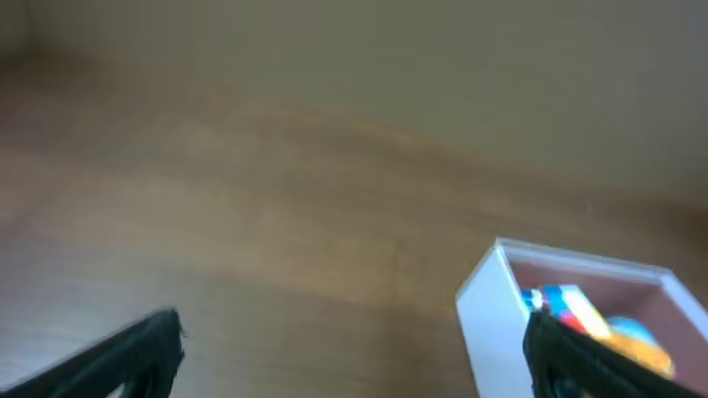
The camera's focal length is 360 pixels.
### If I wanted my jaws lined up with the box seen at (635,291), how far would I slide sideways, in inches? Number only. Positive means right.
11.3

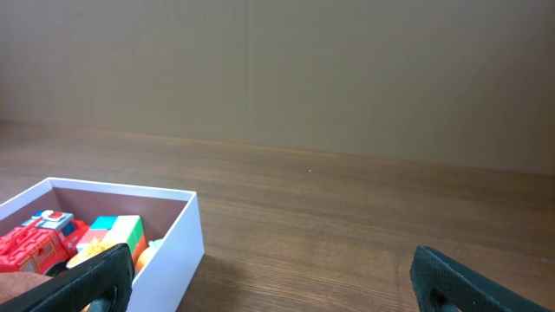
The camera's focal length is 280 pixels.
### If I wanted my jaws lined up with the red toy truck, how far would I slide sideways, in inches? Number only. Use signs: + is right.
-9.0

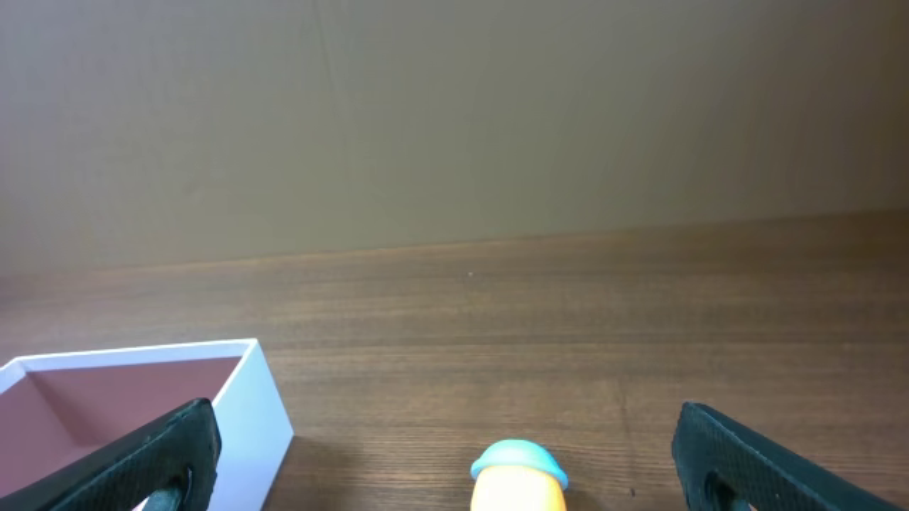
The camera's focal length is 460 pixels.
### If I wanted my jaws lined up with the blue cap, how far would I slide sideways, in inches? Number only. Count right as positive.
1.3

